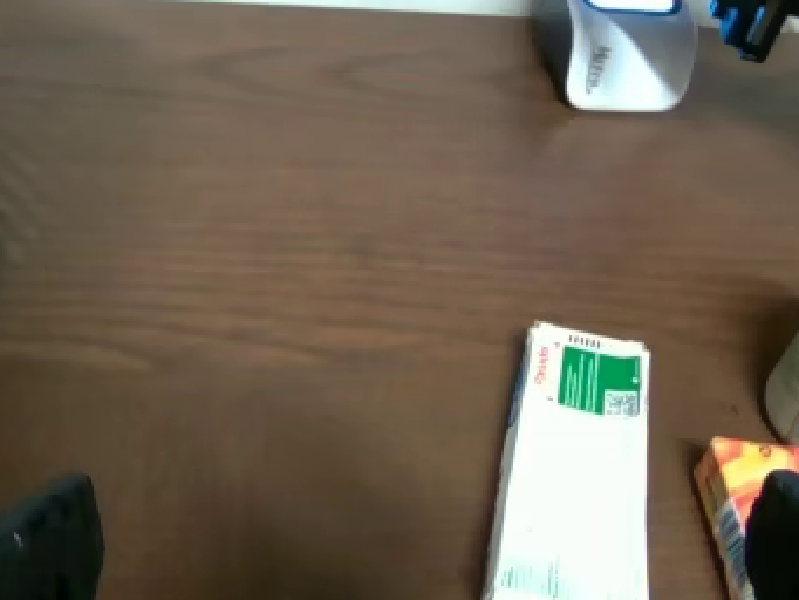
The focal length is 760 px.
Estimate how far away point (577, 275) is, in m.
0.400
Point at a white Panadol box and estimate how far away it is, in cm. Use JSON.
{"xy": [568, 561], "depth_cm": 25.7}
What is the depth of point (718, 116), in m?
0.540
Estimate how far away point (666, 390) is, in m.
0.347
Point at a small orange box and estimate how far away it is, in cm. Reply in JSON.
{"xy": [739, 462], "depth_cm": 28.7}
